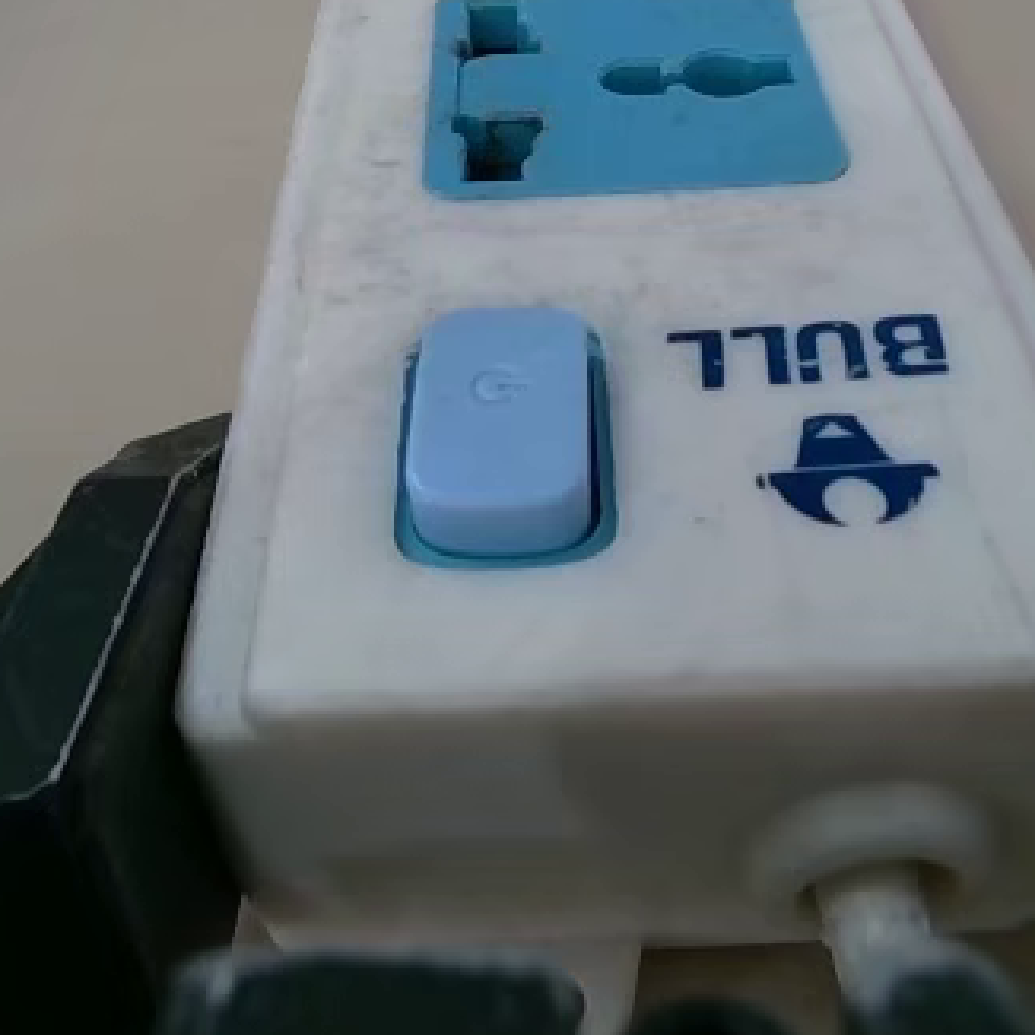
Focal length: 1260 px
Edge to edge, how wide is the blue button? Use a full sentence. The breadth of the blue button is about 0.5 inches.
